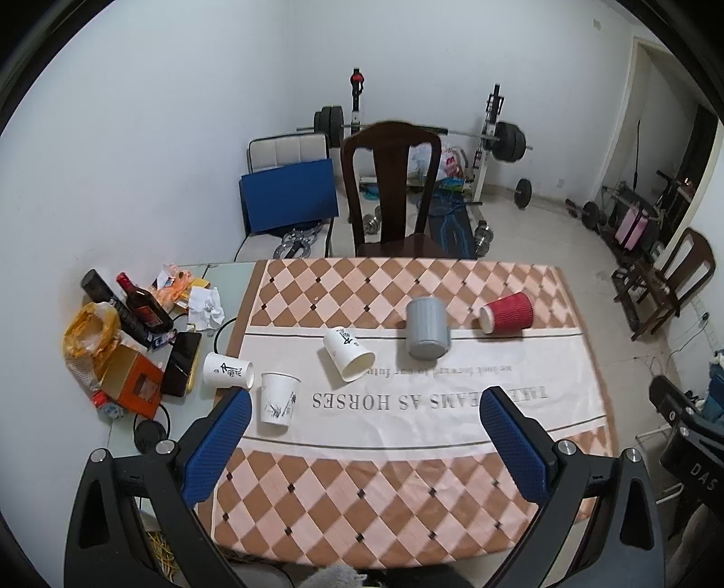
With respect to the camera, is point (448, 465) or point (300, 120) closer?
point (448, 465)

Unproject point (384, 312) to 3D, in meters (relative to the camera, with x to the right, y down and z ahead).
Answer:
(0.046, 0.014, 0.607)

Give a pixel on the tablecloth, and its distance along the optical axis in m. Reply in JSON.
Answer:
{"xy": [407, 474], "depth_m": 0.406}

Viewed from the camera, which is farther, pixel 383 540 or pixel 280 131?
pixel 280 131

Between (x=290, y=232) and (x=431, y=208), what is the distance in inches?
40.14

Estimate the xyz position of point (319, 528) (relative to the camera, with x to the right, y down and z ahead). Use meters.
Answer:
(-0.073, 0.364, 0.346)

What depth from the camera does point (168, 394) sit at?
46.6cm

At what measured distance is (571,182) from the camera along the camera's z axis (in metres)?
2.043

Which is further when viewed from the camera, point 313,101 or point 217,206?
point 313,101

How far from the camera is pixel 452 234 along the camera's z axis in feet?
5.549

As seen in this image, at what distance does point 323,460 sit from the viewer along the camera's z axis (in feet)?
1.389

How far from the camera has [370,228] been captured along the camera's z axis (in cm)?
157.6

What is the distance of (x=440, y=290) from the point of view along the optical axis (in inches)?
25.28

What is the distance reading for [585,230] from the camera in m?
2.081

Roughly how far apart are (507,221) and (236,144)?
2.077m

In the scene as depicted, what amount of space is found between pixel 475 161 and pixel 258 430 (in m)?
2.291

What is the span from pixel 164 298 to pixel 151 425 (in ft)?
1.081

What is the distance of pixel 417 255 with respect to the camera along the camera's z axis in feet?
3.927
